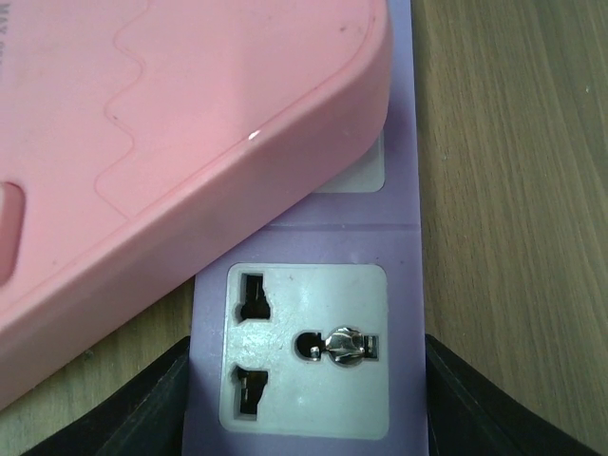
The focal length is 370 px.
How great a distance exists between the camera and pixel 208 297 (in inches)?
3.32

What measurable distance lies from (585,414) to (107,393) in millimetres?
153

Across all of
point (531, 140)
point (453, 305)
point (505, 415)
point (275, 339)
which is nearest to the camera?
point (505, 415)

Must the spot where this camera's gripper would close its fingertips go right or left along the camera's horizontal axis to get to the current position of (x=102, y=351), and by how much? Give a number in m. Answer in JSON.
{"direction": "left", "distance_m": 0.056}

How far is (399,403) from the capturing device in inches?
2.90

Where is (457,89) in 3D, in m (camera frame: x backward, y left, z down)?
(-0.142, -0.058, -0.054)

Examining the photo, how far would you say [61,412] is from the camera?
0.10 metres

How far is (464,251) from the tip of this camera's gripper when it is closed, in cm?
6.9

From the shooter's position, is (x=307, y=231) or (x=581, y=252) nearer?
(x=307, y=231)

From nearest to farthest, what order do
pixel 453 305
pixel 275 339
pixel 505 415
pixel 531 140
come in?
pixel 505 415 < pixel 275 339 < pixel 453 305 < pixel 531 140

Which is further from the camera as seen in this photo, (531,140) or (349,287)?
(531,140)

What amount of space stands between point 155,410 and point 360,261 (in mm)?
49

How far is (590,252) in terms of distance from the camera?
0.14m

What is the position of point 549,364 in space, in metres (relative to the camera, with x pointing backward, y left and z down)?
(-0.127, -0.085, 0.047)

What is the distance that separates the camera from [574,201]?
5.64 inches

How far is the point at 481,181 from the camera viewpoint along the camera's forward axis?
0.446ft

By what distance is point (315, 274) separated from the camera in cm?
8.3

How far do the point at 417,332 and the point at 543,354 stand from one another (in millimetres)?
79

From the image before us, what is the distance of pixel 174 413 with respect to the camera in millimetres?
59

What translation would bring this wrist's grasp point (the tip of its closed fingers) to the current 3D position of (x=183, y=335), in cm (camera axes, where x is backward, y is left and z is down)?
(-0.9, 3.5, -0.3)

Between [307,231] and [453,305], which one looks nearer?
[307,231]

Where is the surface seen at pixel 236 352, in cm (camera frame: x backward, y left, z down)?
(-7.9, 1.5, 2.6)

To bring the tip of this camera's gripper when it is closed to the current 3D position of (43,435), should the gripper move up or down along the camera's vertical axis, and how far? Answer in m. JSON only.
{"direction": "down", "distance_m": 0.019}

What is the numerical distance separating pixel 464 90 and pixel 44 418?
171 millimetres

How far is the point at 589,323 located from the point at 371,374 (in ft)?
0.35

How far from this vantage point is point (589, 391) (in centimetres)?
12.9

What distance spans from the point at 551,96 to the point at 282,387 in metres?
0.16
